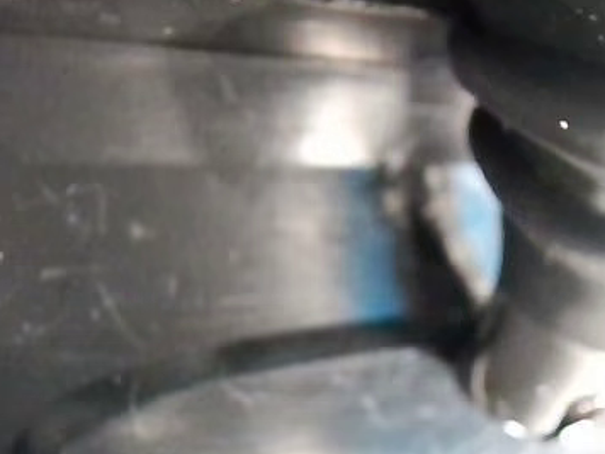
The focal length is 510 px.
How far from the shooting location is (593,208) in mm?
58

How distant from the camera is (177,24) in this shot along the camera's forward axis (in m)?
0.08

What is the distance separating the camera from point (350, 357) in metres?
0.09

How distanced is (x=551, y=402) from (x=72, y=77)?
3.58 inches

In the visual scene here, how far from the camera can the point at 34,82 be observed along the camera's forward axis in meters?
0.08

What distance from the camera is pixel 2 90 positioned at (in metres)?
0.08

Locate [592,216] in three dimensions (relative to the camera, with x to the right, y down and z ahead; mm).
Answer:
(34, -1, 58)

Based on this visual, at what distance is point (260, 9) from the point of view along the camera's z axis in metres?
0.08

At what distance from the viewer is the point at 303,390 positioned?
0.09 metres

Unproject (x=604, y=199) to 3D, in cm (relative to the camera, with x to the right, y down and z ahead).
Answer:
(3.4, -0.3, 5.6)

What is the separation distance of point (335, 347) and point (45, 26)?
6.4 cm

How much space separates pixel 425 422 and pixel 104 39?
8.3cm

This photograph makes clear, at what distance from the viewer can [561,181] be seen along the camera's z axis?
0.06 metres

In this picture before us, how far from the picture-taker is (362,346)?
0.09 metres

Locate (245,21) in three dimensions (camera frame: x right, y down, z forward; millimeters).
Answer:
(-7, -28, 77)

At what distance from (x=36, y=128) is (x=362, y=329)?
59 millimetres
